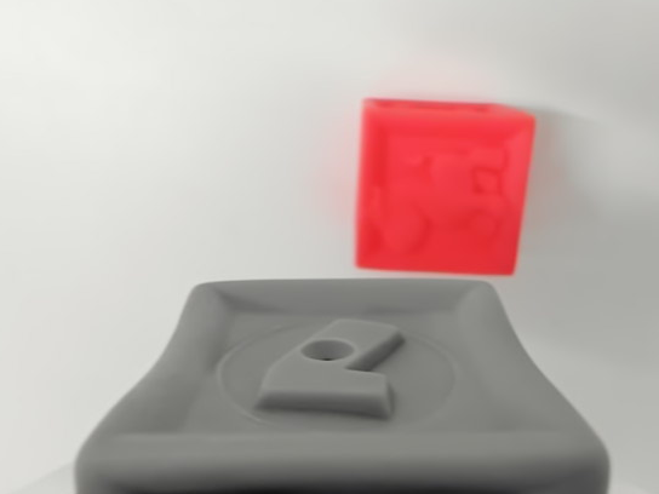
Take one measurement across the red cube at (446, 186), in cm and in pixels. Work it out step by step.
True size ≈ 5.4 cm
Edge pixels: (359, 182), (524, 191)
Apparent size = √((524 - 359)² + (191 - 182)²) = 165 px
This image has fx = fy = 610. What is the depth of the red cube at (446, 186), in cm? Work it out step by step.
Distance from the camera = focal length · true size / apparent size = 610 · 5.4 / 165 = 20.0 cm
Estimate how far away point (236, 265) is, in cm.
25.9
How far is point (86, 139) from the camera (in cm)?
24.6
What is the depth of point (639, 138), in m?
0.243
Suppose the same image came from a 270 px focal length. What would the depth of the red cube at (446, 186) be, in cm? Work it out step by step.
Distance from the camera = focal length · true size / apparent size = 270 · 5.4 / 165 = 8.8 cm
